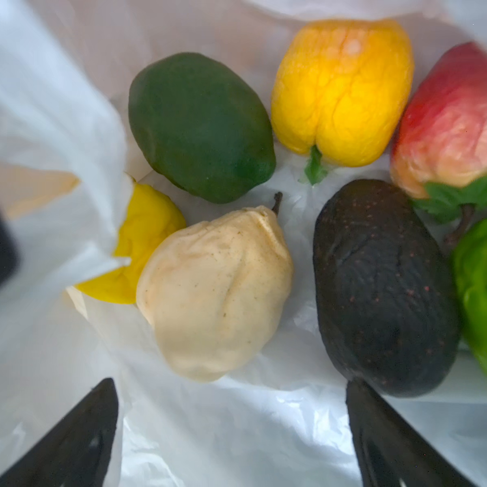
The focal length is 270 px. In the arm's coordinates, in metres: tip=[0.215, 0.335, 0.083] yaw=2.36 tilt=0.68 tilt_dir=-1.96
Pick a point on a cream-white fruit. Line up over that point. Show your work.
Cream-white fruit: pixel (214, 285)
Where the gripper would land: (270, 350)
Error right in the picture: about -0.010 m
Error up in the picture: about 0.035 m
Picture right, in the arm's axes = (cos(yaw), sin(yaw)) = (cos(2.36), sin(2.36)) = (-0.710, 0.704)
Picture up, in the arm's axes = (-sin(yaw), cos(yaw)) = (-0.704, -0.710)
Move = error right * picture right + error up * picture up = -0.010 * (-0.710, 0.704) + 0.035 * (-0.704, -0.710) = (-0.018, -0.032) m
New position = tip + move = (0.215, 0.335) + (-0.018, -0.032) = (0.197, 0.303) m
Distance to move = sqrt((-0.018)^2 + (-0.032)^2) = 0.037 m
Already lined up (within 0.02 m)? 0.037 >= 0.02, so no
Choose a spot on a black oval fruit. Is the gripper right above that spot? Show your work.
Black oval fruit: pixel (388, 311)
Where the gripper would land: (270, 350)
Error right in the picture: about 0.053 m
Error up in the picture: about 0.026 m
Picture right, in the arm's axes = (cos(yaw), sin(yaw)) = (cos(2.36), sin(2.36)) = (-0.710, 0.704)
Picture up, in the arm's axes = (-sin(yaw), cos(yaw)) = (-0.704, -0.710)
Move = error right * picture right + error up * picture up = 0.053 * (-0.710, 0.704) + 0.026 * (-0.704, -0.710) = (-0.056, 0.019) m
New position = tip + move = (0.215, 0.335) + (-0.056, 0.019) = (0.159, 0.354) m
Distance to move = sqrt((-0.056)^2 + 0.019^2) = 0.059 m
Lined up (within 0.02 m)? 0.059 >= 0.02, so no
